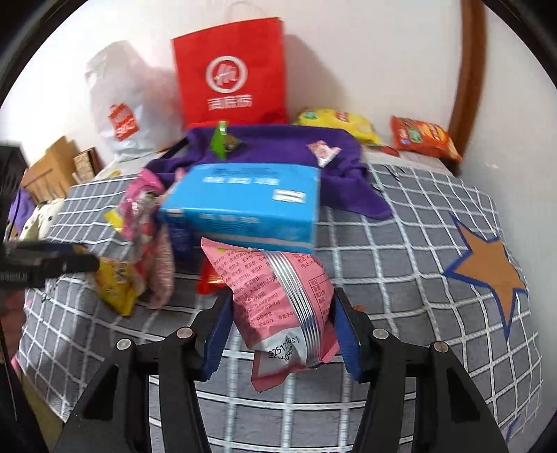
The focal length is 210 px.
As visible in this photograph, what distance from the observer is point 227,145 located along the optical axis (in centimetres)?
35.8

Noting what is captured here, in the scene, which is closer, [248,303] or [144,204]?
[248,303]

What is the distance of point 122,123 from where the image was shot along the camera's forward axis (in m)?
0.355

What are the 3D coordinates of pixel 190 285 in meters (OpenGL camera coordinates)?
(-0.090, -0.047, -0.194)

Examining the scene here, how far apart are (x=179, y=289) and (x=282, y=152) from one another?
28.6 cm

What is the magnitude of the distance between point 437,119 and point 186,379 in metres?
0.690

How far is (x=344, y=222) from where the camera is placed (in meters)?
0.246

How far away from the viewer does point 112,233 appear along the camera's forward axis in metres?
0.239

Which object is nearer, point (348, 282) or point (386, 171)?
point (348, 282)

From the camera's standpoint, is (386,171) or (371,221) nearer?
(371,221)

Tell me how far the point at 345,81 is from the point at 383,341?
546 millimetres

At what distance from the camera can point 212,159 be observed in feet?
1.183

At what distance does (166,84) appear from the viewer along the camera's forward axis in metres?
0.373

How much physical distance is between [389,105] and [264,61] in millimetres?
330

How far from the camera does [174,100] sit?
0.396 metres

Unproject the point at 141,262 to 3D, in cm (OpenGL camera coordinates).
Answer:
(-12.3, -2.2, -15.7)

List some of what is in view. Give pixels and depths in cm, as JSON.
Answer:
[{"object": "purple cloth", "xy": [278, 146], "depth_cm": 38.5}, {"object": "blue box", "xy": [243, 206], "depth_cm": 18.5}, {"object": "grey checked cover", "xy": [411, 251], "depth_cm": 20.9}, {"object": "red packet", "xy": [208, 278], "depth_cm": 17.8}, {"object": "pink snack packet", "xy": [274, 299], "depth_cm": 9.8}]

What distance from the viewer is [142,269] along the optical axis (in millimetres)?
156
